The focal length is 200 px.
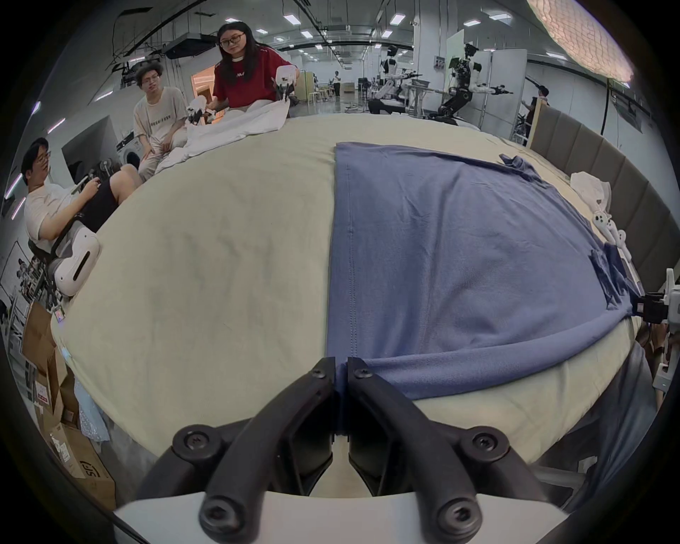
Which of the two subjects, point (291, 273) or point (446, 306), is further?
point (291, 273)

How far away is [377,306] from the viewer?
5.97 inches

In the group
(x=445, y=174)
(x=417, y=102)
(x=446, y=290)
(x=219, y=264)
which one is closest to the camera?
(x=446, y=290)

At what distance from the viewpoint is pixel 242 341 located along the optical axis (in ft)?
0.449

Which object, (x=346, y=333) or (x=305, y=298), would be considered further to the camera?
(x=305, y=298)

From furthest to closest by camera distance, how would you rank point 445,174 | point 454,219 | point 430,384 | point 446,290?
point 445,174, point 454,219, point 446,290, point 430,384

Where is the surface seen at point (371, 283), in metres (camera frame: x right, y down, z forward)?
(0.026, 0.009, 0.165)

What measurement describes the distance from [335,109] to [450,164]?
4.849m

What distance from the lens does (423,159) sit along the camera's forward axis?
34.2 centimetres

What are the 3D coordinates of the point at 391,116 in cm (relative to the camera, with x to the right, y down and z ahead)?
(23.2, -71.1, 71.7)

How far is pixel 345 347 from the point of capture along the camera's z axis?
133 millimetres

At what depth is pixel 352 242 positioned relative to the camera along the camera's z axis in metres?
0.195

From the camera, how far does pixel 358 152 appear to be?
1.164 feet

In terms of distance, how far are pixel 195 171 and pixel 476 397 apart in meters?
0.659

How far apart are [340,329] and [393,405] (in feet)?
0.264

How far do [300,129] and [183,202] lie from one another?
0.450m

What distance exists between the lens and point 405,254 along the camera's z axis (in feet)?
0.598

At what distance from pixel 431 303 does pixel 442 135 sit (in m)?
0.664

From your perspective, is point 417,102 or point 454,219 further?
point 417,102

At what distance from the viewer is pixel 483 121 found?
2.091 meters

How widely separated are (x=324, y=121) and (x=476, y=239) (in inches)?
28.23

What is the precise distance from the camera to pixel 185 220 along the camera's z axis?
24.8 cm

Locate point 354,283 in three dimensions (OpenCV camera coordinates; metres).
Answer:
(0.012, 0.009, 0.166)
